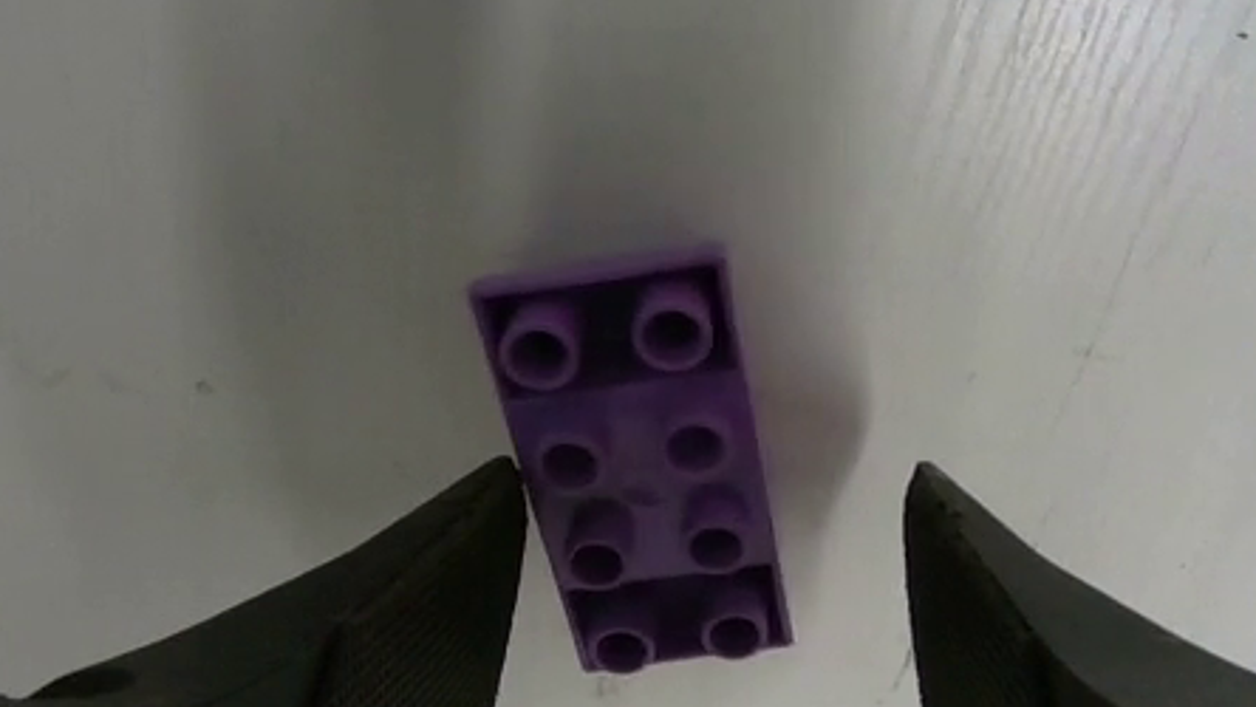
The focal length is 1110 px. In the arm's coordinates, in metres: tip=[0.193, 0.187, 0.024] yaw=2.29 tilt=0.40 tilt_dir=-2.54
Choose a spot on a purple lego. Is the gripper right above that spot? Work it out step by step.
Purple lego: at (626, 459)
Spot straight below the gripper: (709, 487)
Error right in the image ≈ -0.011 m
Error up in the image ≈ 0.008 m
Image right, in the arm's axes = (cos(yaw), sin(yaw)) = (cos(2.29), sin(2.29)) = (-0.659, 0.752)
Image up, in the arm's axes = (-sin(yaw), cos(yaw)) = (-0.752, -0.659)
Move = error right · image right + error up · image up = -0.011 · (-0.659, 0.752) + 0.008 · (-0.752, -0.659) = (0.001, -0.014) m
Target = tip + move = (0.193, 0.187) + (0.001, -0.014) = (0.194, 0.173) m
Distance to move = √(0.001² + (-0.014)²) = 0.014 m
Lined up (within 0.02 m)? 0.014 < 0.02, so yes
